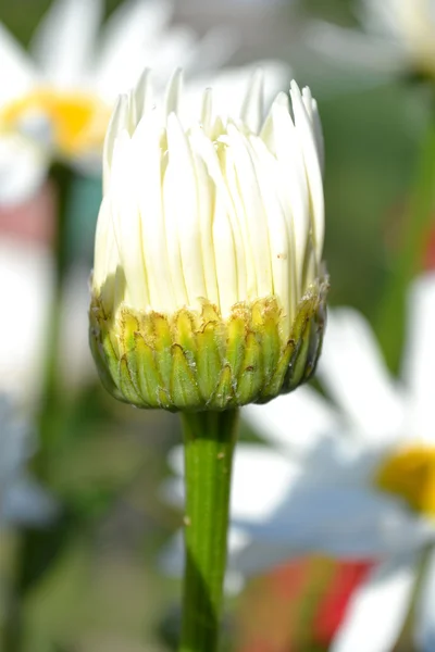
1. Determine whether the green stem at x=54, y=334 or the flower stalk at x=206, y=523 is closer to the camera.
The flower stalk
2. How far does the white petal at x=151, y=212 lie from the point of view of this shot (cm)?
Around 14 cm
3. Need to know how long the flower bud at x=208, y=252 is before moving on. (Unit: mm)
Around 25 mm
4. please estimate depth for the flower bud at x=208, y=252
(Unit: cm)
Around 14 cm
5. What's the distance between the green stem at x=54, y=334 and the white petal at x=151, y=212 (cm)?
Around 10 cm
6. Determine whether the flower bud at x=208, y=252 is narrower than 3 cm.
Yep
